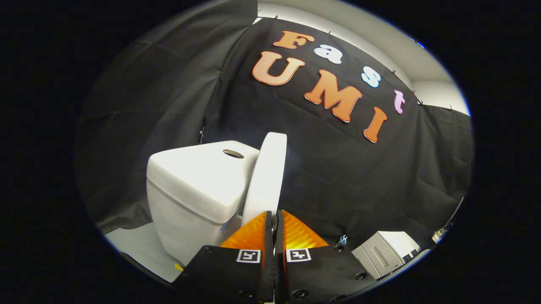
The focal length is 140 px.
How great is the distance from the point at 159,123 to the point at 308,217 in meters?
1.398

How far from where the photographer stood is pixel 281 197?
3.512 feet

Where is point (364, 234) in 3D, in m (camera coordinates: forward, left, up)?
(1.103, -1.055, -1.037)

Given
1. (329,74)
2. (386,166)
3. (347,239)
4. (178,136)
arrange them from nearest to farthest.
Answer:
1. (178,136)
2. (329,74)
3. (386,166)
4. (347,239)

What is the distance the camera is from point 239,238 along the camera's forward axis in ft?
0.302

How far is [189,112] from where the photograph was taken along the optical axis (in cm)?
76.5

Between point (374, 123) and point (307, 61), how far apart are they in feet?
2.678

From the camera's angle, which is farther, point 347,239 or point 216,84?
point 347,239

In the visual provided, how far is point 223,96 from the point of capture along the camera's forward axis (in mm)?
952

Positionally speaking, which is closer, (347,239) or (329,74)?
(329,74)

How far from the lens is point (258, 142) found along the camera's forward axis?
1.005m

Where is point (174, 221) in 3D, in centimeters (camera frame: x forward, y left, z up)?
(14.3, 14.8, -11.0)

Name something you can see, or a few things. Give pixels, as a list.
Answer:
- tank [198, 185]

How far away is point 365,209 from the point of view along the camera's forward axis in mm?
1061

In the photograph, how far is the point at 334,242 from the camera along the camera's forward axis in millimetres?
1141

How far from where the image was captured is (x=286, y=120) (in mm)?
958

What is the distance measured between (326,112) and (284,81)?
416 mm

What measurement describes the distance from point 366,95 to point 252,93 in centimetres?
96.1
